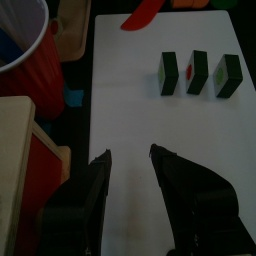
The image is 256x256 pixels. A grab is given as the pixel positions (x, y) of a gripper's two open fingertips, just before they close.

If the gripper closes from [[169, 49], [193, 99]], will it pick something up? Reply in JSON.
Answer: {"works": false, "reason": "slips"}

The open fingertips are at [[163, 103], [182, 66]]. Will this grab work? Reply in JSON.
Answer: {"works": false, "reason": "blocked"}

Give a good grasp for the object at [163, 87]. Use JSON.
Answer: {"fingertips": [[152, 80], [179, 79]]}

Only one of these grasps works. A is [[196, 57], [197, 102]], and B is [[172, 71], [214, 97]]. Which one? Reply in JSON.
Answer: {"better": "A", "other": "blocked"}

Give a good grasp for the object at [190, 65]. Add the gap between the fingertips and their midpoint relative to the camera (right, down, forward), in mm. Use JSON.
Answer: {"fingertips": [[187, 51], [189, 108]], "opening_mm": 80, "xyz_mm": [92, -61, 235]}

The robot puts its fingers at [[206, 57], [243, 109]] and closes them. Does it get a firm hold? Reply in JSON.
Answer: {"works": true}

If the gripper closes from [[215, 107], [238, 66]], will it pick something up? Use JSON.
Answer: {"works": true}

